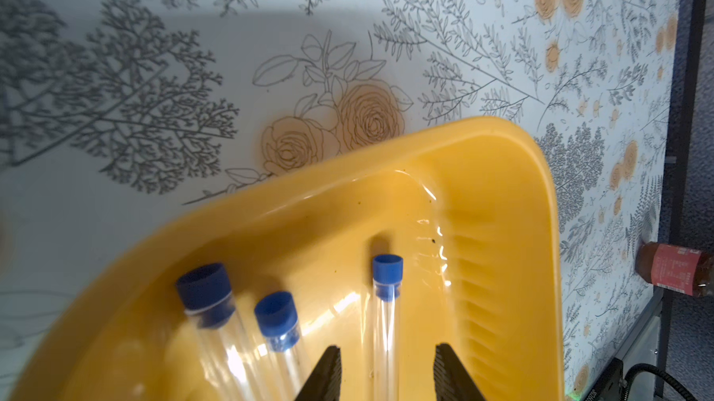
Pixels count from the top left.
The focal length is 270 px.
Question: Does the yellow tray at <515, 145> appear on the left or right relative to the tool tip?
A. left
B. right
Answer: B

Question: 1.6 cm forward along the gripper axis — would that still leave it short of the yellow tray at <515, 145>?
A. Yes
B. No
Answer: A

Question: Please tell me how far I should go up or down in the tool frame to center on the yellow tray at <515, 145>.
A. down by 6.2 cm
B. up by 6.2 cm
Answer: B

